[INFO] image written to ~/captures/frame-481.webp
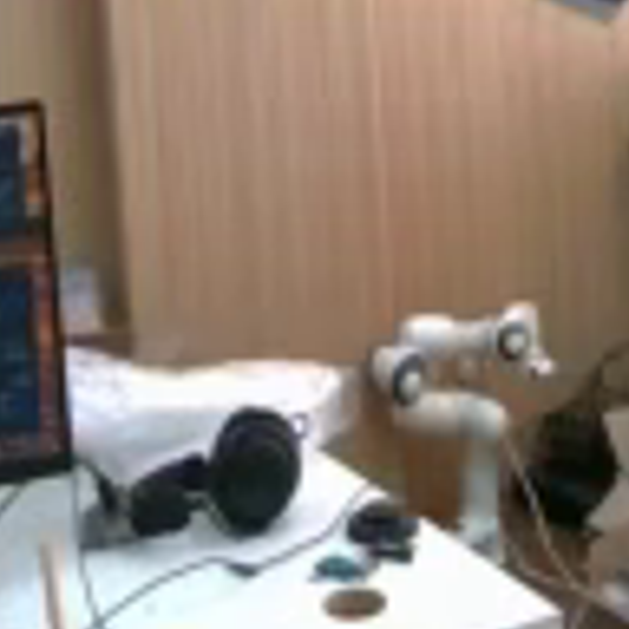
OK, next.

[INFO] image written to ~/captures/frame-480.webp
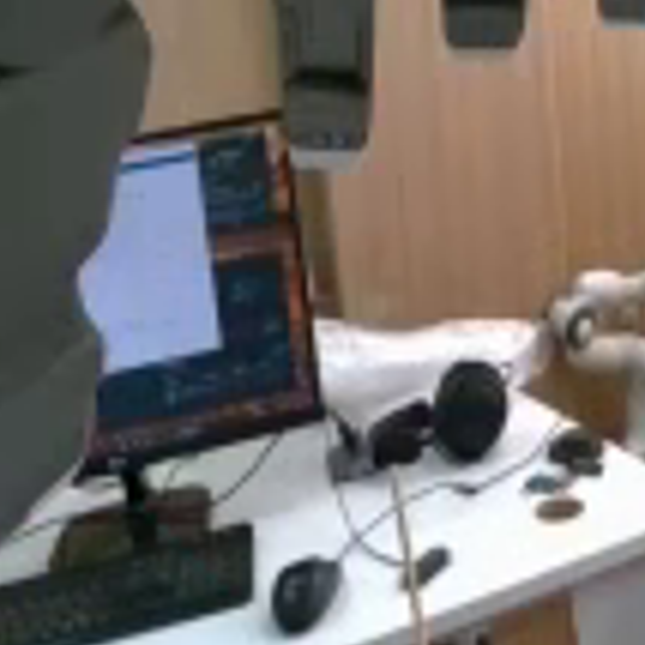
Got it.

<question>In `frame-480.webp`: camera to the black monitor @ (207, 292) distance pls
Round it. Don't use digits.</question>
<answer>one hundred eleven centimetres</answer>
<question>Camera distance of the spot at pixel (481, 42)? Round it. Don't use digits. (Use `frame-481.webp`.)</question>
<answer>two hundred ninety-six centimetres</answer>
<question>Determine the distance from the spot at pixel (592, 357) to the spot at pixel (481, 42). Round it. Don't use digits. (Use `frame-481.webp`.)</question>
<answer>ninety centimetres</answer>
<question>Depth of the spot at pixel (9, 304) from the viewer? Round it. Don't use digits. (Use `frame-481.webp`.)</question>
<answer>ninety-seven centimetres</answer>
